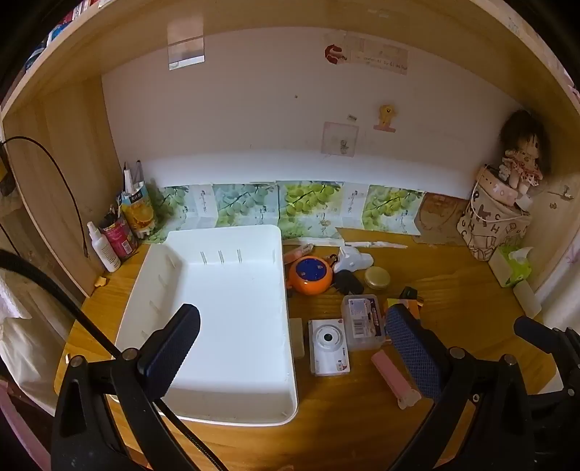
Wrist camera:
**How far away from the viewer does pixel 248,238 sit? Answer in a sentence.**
The distance from the camera to pixel 248,238 is 40.8 centimetres.

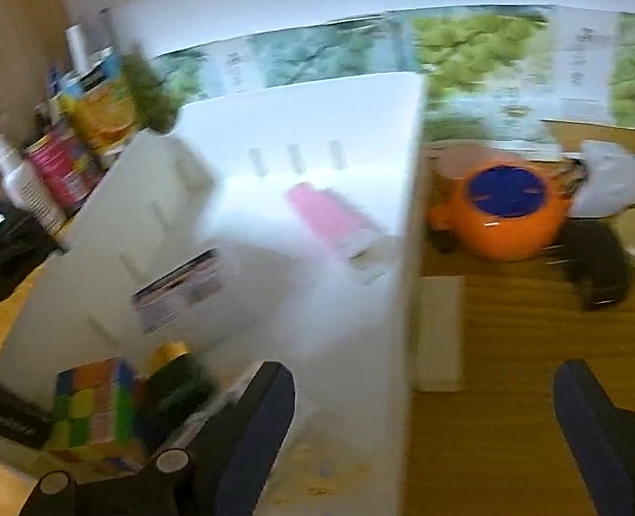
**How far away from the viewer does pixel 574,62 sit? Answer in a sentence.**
The distance from the camera to pixel 574,62 is 34.5 centimetres.

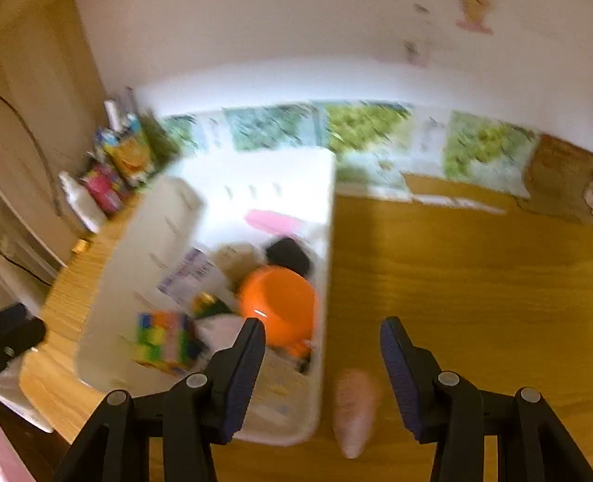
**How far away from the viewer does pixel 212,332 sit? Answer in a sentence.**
The distance from the camera to pixel 212,332 is 25.4 centimetres.

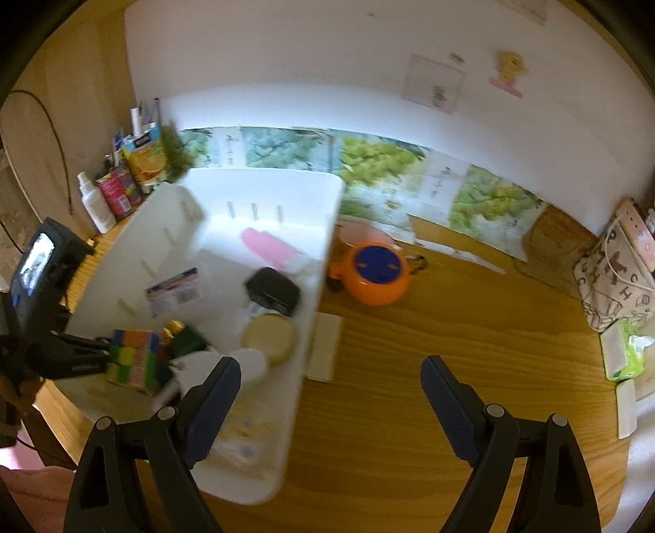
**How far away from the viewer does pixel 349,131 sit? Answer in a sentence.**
The distance from the camera to pixel 349,131 is 31.8 centimetres.

